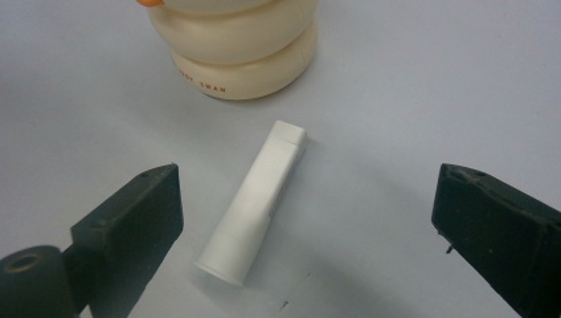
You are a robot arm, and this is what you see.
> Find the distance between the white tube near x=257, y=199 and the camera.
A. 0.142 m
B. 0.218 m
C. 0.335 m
A. 0.142 m
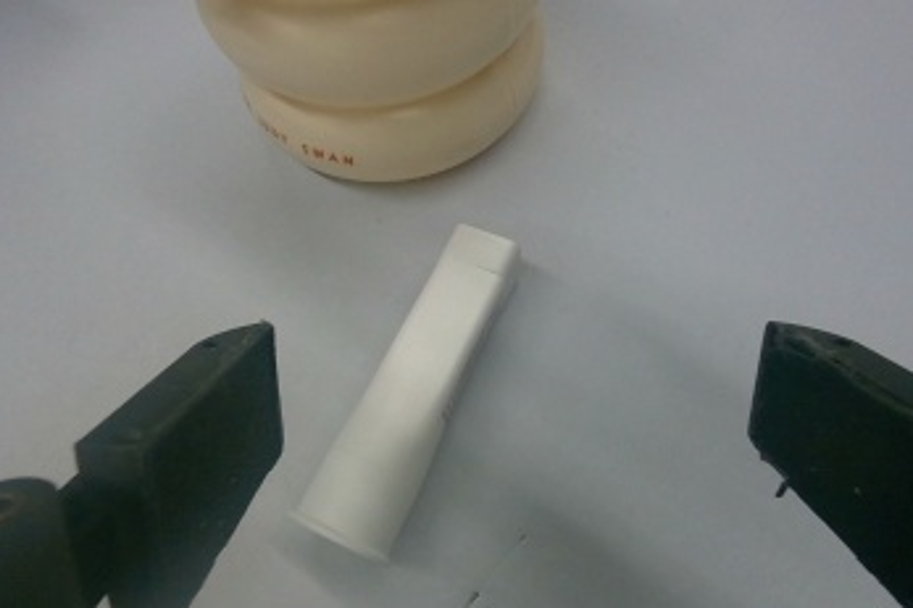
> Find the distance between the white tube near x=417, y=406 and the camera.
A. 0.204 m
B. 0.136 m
B. 0.136 m
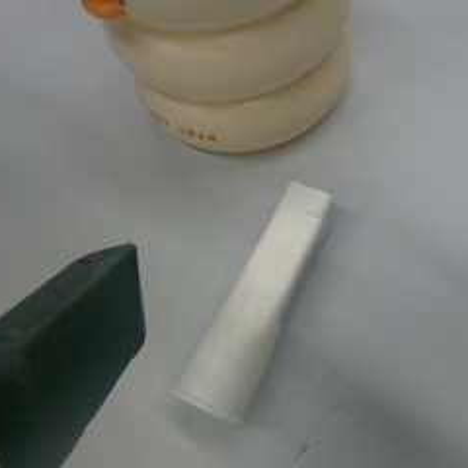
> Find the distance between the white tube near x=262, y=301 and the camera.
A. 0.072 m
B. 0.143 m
B. 0.143 m
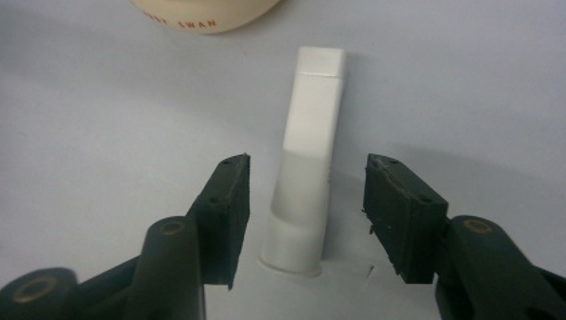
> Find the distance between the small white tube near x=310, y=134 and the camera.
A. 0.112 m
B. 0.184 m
A. 0.112 m
